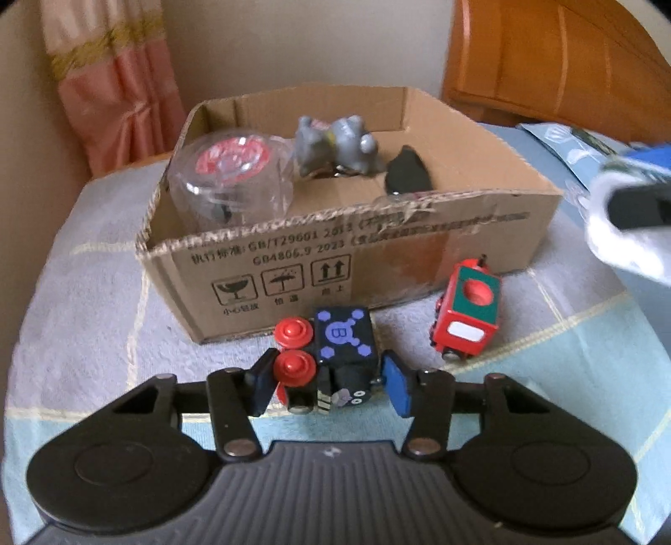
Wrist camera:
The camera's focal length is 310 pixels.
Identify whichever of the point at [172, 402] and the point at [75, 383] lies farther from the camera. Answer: The point at [75, 383]
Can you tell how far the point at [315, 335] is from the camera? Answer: Approximately 0.143 m
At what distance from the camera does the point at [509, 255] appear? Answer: Approximately 0.191 m
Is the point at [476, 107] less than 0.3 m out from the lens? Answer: No
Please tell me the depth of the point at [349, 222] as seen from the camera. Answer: Approximately 0.134 m
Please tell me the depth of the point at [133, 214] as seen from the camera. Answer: Approximately 0.251 m
